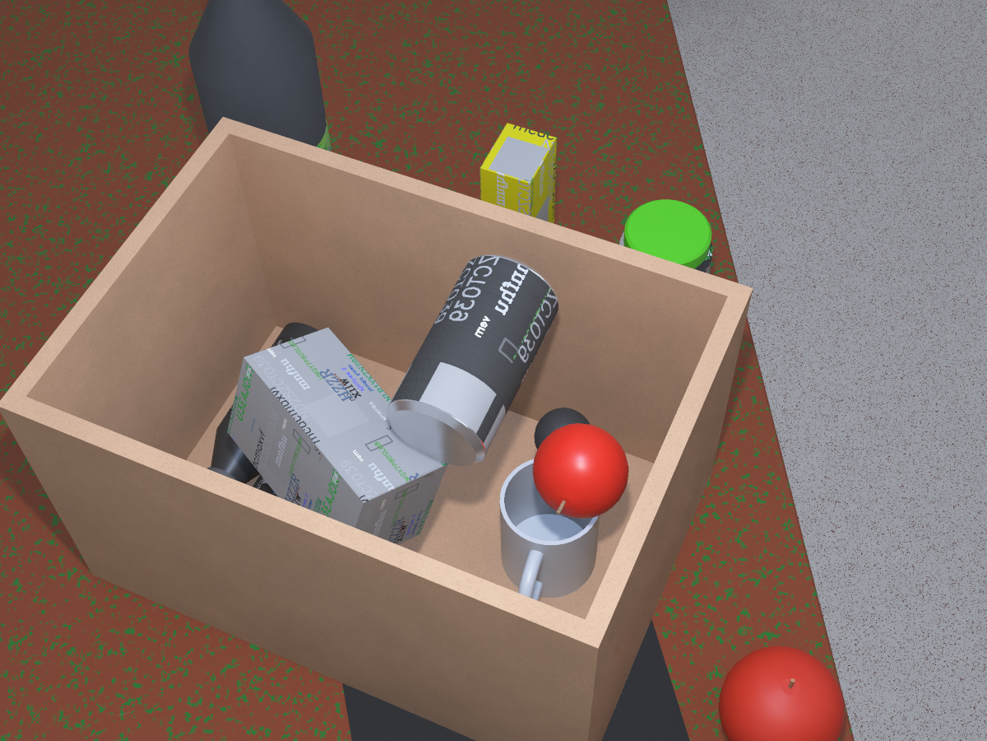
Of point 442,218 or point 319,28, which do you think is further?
point 319,28

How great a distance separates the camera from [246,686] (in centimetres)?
92.8

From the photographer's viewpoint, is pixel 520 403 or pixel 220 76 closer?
pixel 220 76

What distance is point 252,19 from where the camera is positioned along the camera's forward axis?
2.990 ft

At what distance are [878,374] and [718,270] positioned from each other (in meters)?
1.045

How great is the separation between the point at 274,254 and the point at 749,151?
1510 mm

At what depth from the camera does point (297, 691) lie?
925 mm

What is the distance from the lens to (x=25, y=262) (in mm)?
1150

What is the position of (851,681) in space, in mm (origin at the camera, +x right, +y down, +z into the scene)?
(477, 414, 1806)

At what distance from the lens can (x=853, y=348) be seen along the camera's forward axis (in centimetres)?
212.0

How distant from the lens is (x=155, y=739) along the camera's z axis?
0.907 meters

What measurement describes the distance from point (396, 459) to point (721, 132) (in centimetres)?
169.1

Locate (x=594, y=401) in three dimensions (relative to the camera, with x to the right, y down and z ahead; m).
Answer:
(0.074, 0.023, 0.989)

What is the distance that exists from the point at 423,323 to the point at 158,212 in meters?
0.217

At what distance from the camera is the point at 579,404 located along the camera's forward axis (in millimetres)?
1001

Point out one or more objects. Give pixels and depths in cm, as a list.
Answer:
- can (474, 360): 80.9 cm
- mug (542, 557): 90.3 cm

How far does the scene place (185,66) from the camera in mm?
1286
